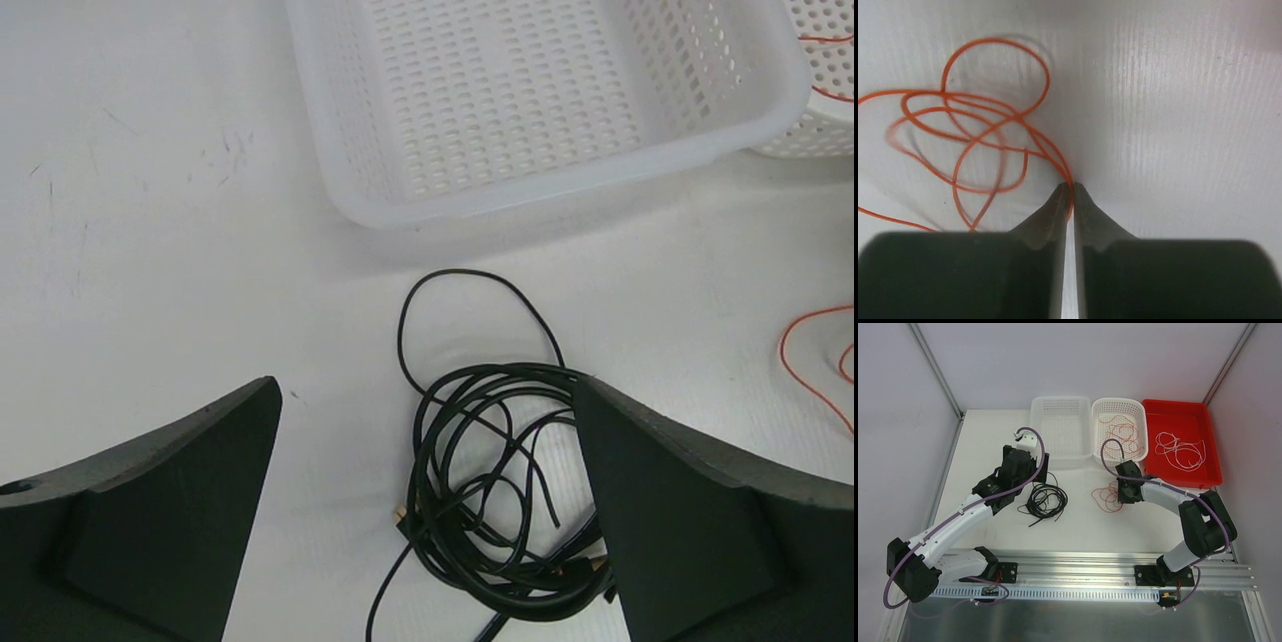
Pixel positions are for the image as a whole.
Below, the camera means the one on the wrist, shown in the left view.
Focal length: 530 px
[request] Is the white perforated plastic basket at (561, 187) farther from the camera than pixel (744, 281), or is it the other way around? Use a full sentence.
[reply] Of the two, the white perforated plastic basket at (561, 187) and pixel (744, 281), the farther is pixel (744, 281).
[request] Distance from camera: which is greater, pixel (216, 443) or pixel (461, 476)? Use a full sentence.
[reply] Of pixel (216, 443) and pixel (461, 476), the camera is farther from pixel (461, 476).
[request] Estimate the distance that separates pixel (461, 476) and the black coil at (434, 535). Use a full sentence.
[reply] The segment joining pixel (461, 476) and the black coil at (434, 535) has a length of 4.4 cm.
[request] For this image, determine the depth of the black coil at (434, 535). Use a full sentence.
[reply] The black coil at (434, 535) has a depth from the camera of 30.9 cm.
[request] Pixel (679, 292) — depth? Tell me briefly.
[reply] The image puts pixel (679, 292) at a depth of 35.8 cm.
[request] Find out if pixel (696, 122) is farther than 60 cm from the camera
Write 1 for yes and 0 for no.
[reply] 0
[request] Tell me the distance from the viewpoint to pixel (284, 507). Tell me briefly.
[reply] The depth of pixel (284, 507) is 34.7 cm.
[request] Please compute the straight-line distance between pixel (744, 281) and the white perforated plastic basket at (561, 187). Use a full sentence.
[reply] The distance separating pixel (744, 281) and the white perforated plastic basket at (561, 187) is roughly 17.5 cm.
